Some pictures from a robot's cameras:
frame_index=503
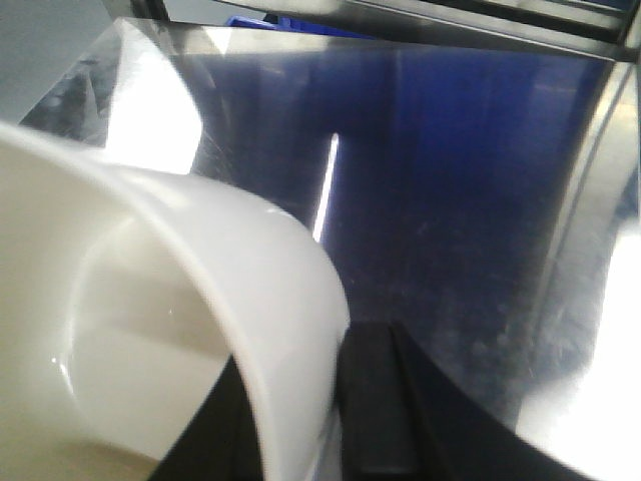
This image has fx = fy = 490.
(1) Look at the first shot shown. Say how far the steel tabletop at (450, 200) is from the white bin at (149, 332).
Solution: 308 mm.
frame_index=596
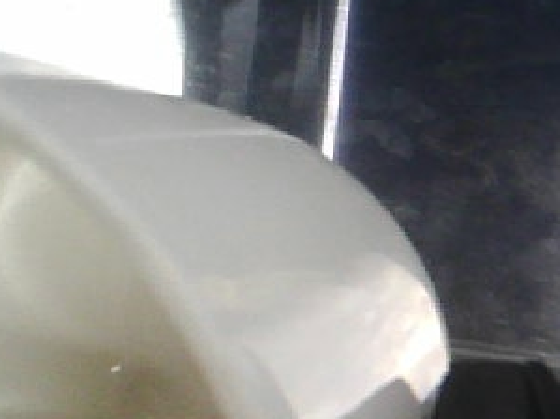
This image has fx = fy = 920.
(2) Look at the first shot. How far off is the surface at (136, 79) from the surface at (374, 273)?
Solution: 368 mm.
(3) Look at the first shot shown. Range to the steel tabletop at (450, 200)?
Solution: 411 mm.
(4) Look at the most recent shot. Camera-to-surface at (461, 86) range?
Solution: 461 mm.
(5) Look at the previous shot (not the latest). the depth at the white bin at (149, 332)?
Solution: 154 mm.
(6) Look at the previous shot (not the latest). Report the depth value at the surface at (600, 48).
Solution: 524 mm.
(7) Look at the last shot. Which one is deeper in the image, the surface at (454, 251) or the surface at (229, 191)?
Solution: The surface at (454, 251).
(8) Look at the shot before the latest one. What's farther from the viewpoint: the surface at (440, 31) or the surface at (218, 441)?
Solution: The surface at (440, 31).
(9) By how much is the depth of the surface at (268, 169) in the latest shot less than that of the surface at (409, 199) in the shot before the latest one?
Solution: 310 mm.
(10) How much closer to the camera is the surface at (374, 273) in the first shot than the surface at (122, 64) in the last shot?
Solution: 129 mm.
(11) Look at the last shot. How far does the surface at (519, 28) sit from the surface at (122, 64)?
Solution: 214 mm.
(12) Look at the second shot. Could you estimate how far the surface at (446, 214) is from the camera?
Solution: 403 mm.
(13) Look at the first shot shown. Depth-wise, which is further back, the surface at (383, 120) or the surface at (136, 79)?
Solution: The surface at (136, 79).
